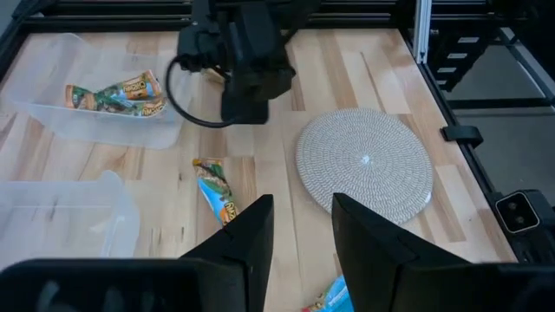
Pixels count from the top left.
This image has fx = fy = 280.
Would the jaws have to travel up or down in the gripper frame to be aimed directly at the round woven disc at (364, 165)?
down
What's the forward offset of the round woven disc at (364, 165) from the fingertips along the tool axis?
11.0 in
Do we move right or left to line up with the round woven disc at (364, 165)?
right
